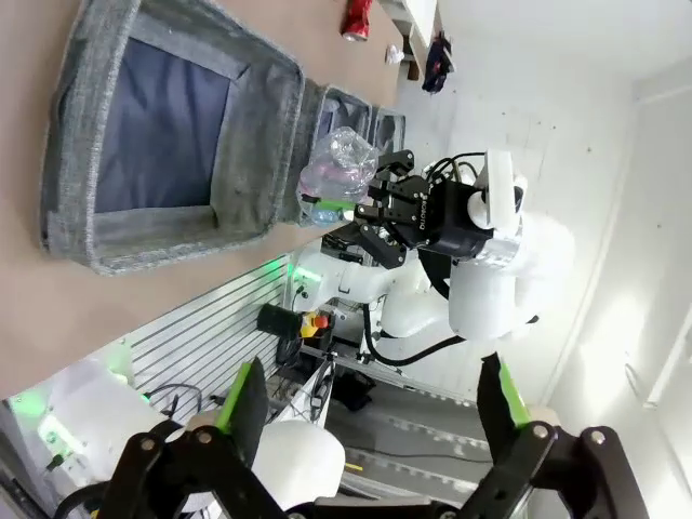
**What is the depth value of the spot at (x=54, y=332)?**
28.7 centimeters

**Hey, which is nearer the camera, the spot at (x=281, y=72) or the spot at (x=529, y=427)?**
the spot at (x=529, y=427)

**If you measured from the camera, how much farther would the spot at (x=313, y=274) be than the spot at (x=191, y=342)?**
40.0 centimeters

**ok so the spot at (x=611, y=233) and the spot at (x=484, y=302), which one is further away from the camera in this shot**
the spot at (x=611, y=233)

